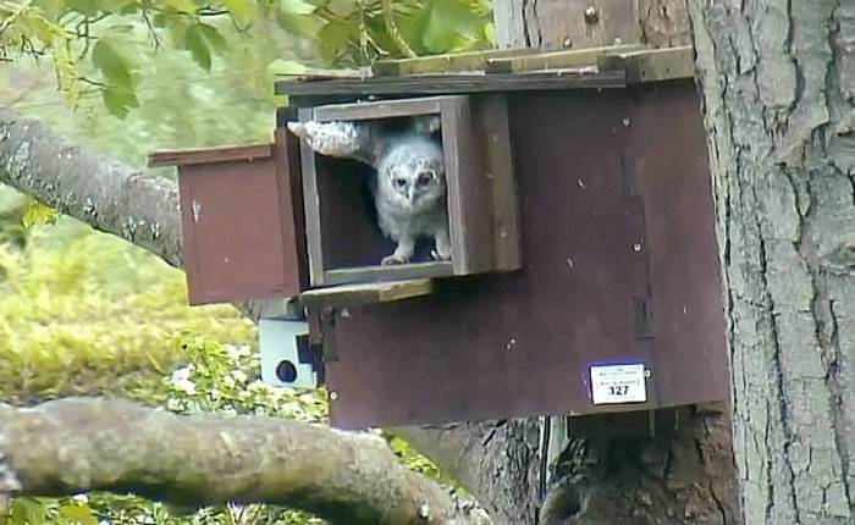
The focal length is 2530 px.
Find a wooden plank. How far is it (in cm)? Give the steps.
Pixel: (452, 84)
Opposite edges: (276, 89), (623, 79)
Span in the image = sqrt((623 - 276)^2 + (89 - 79)^2) = 347 px
Physical span ≈ 51.3 cm
Depth = focal length * physical span / span in the image = 2530 * 51.3 / 347 = 374.0 cm
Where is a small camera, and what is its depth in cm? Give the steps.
Pixel: (288, 354)
Opposite edges: (268, 319), (307, 387)
Span in the image = sqrt((307 - 268)^2 + (387 - 319)^2) = 78 px
Physical span ≈ 13.0 cm
Depth = focal length * physical span / span in the image = 2530 * 13.0 / 78 = 421.7 cm
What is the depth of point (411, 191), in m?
3.818
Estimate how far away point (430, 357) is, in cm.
391.6
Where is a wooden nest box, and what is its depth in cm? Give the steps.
Pixel: (520, 242)
Opposite edges: (188, 242), (711, 242)
Span in the image = 711 - 188 = 523 px
Physical span ≈ 78.7 cm
Depth = focal length * physical span / span in the image = 2530 * 78.7 / 523 = 380.7 cm
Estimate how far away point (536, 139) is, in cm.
381.0
